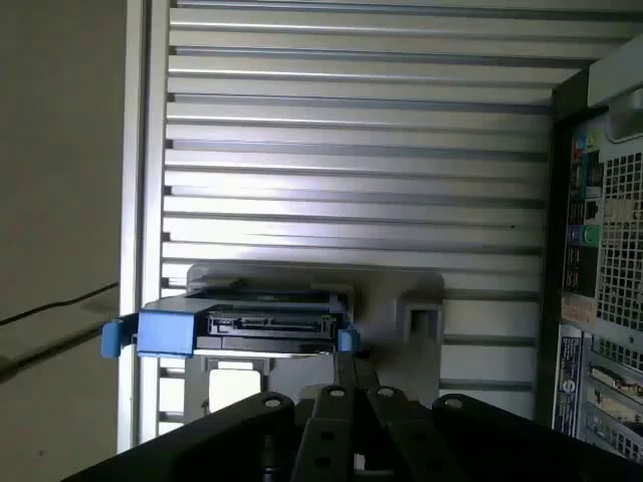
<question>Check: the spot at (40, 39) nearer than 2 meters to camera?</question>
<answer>Yes.</answer>
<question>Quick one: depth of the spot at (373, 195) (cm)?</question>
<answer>Around 34.2 centimeters.</answer>
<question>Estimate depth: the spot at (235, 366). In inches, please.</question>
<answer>Around 13.0 inches.</answer>
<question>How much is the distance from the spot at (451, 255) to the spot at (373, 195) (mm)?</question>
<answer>Around 85 millimeters.</answer>
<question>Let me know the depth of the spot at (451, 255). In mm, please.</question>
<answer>Around 343 millimeters.</answer>
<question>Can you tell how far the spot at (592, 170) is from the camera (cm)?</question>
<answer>Around 29.6 centimeters.</answer>
